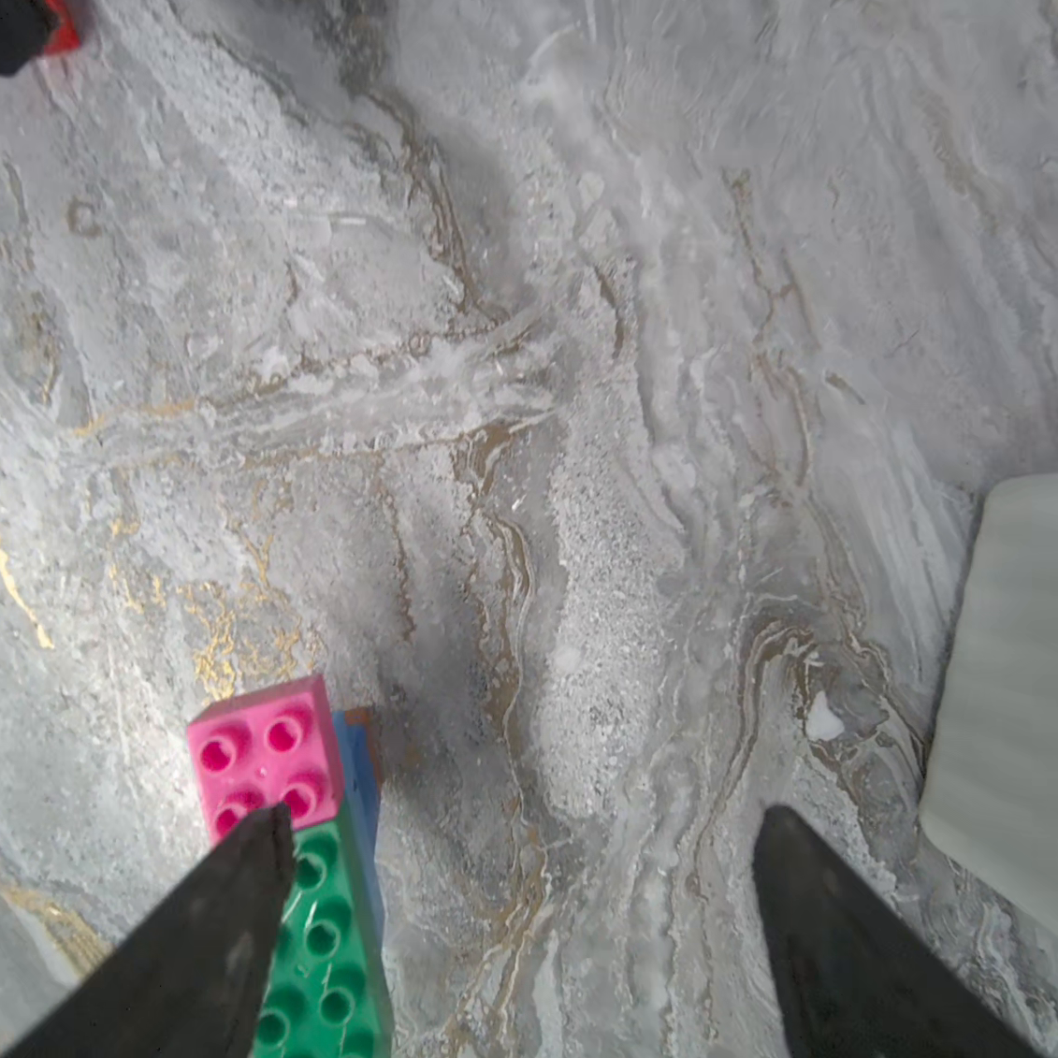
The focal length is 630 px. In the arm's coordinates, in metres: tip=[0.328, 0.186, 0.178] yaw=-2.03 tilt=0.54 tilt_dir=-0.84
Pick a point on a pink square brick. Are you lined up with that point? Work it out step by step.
Pink square brick: at (263, 737)
Spot straight below the gripper: (440, 634)
Offset right in the picture ≈ -0.051 m
Offset up in the picture ≈ -0.005 m
Picture right, in the arm's axes = (cos(yaw), sin(yaw)) = (cos(-2.03), sin(-2.03)) = (-0.443, -0.896)
Picture up, in the arm's axes = (-sin(yaw), cos(yaw)) = (0.896, -0.443)
Move = offset right * picture right + offset up * picture up = -0.051 * (-0.443, -0.896) + (-0.005) * (0.896, -0.443) = (0.018, 0.048) m
Goal = tip + move = (0.328, 0.186) + (0.018, 0.048) = (0.346, 0.234) m
Length of the move = sqrt(0.018^2 + 0.048^2) = 0.051 m
Lined up (within 0.02 m)? 0.051 >= 0.02, so no
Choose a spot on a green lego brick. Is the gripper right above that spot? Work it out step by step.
Green lego brick: at (325, 1013)
Spot straight below the gripper: (440, 634)
Offset right in the picture ≈ -0.035 m
Offset up in the picture ≈ -0.064 m
Picture right, in the arm's axes = (cos(yaw), sin(yaw)) = (cos(-2.03), sin(-2.03)) = (-0.443, -0.896)
Picture up, in the arm's axes = (-sin(yaw), cos(yaw)) = (0.896, -0.443)
Move = offset right * picture right + offset up * picture up = -0.035 * (-0.443, -0.896) + (-0.064) * (0.896, -0.443) = (-0.042, 0.060) m
Goal = tip + move = (0.328, 0.186) + (-0.042, 0.060) = (0.286, 0.246) m
Length of the move = sqrt((-0.042)^2 + 0.060^2) = 0.073 m
Lined up (within 0.02 m)? 0.073 >= 0.02, so no
